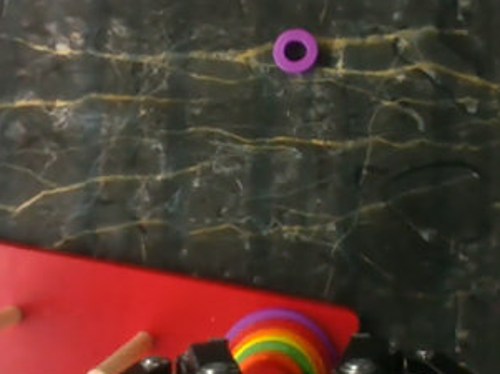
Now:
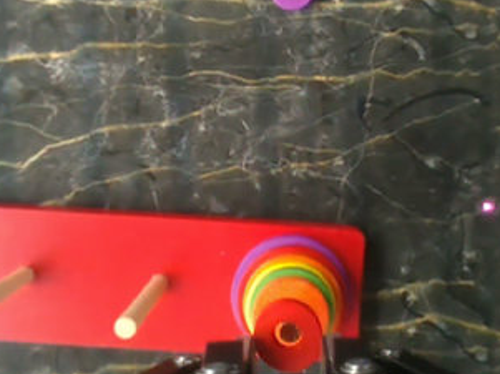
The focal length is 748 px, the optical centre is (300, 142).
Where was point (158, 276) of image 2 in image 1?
[142, 333]
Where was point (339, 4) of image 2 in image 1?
[341, 70]
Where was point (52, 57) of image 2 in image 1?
[57, 105]
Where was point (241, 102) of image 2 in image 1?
[237, 160]
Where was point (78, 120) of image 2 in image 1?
[76, 168]
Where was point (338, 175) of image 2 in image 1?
[330, 241]
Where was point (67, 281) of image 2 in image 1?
[47, 330]
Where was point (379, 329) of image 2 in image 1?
out of view
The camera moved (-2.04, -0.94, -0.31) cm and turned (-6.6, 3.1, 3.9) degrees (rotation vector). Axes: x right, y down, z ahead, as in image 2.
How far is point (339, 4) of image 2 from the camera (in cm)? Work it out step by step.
Match in image 1: (341, 70)
Lens distortion: small
Corrected for the turn = (341, 70) rotated by (6.6, -3.1, -3.9) degrees = (293, -19)
Shift in x = 293 − 339 = -46 px
Pixels from centre = 293 − 300 = -7 px
Depth = (focal length × move right − pixels from centre × move ahead) ÷ shift = (748 × (-2.04) − (-7) × (-0.31)) ÷ (-46) = (-1525.92 − 2.17) ÷ (-46) = -1528.09 ÷ (-46) = 33.2 cm
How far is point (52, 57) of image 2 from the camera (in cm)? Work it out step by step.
Match in image 1: (57, 105)
Lens distortion: small
Corrected for the turn = (57, 105) rotated by (6.6, -3.1, -3.9) degrees = (3, 35)
Shift in x = 3 − 52 = -49 px
Pixels from centre = 3 − 300 = -297 px
Depth = (focal length × move right − pixels from centre × move ahead) ÷ shift = (748 × (-2.04) − (-297) × (-0.31)) ÷ (-49) = (-1525.92 − 92.07) ÷ (-49) = -1617.99 ÷ (-49) = 33.0 cm
